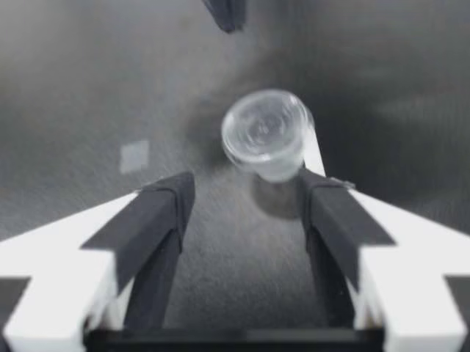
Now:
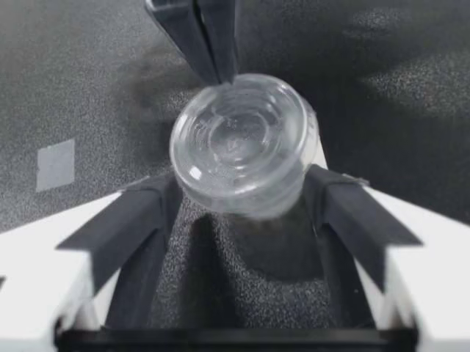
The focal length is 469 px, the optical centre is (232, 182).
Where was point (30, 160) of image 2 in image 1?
[116, 154]
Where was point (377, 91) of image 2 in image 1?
[354, 113]
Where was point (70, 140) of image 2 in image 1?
[145, 141]
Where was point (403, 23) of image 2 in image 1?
[373, 73]
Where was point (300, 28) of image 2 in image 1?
[307, 74]
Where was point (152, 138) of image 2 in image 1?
[203, 140]
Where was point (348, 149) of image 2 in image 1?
[334, 147]
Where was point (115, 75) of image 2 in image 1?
[179, 101]
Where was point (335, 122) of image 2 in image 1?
[327, 131]
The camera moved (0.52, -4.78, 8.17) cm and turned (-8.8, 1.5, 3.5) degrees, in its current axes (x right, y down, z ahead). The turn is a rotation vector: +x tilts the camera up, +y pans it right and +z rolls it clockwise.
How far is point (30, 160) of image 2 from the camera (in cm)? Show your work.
Same point in image 1: (116, 154)
Lens distortion: small
Without the rotation = (116, 154) rotated by (8.8, -1.5, -3.5) degrees = (97, 88)
Parallax in y = 88 - 160 = -72 px
Pixels from centre = 88 - 182 = -94 px
Depth = (focal length · move down - pixels from centre · move ahead) / parallax = (469 · (-4.78) - (-94) · 8.17) / (-72) = (-2241.82 - (-767.98)) / (-72) = -1473.84 / (-72) = 20.5 cm
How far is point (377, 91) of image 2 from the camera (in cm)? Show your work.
Same point in image 1: (354, 113)
Lens distortion: small
Without the rotation = (354, 113) rotated by (8.8, -1.5, -3.5) degrees = (338, 31)
Parallax in y = 31 - 91 = -60 px
Pixels from centre = 31 - 182 = -151 px
Depth = (focal length · move down - pixels from centre · move ahead) / parallax = (469 · (-4.78) - (-151) · 8.17) / (-60) = (-2241.82 - (-1233.67)) / (-60) = -1008.15 / (-60) = 16.8 cm
